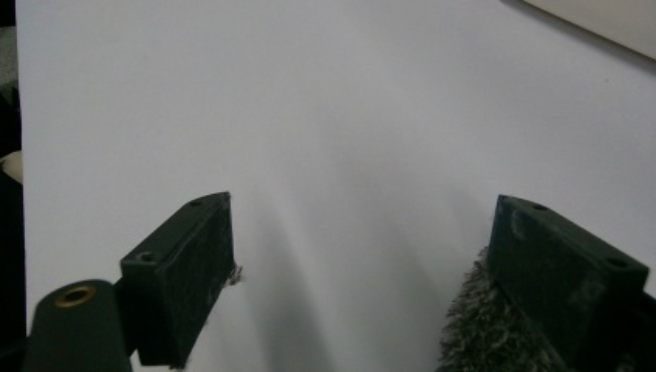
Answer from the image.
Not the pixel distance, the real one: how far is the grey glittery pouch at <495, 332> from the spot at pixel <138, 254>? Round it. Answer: 8cm
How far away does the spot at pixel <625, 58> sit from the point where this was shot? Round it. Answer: 17cm
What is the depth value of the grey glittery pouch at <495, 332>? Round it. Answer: 8cm
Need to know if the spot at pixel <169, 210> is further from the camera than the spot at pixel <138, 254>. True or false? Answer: true
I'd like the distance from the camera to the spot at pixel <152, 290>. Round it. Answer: 6cm
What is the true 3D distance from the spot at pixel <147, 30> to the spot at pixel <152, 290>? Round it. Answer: 20cm
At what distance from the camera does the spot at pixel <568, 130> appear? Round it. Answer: 15cm
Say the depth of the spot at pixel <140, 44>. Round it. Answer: 20cm
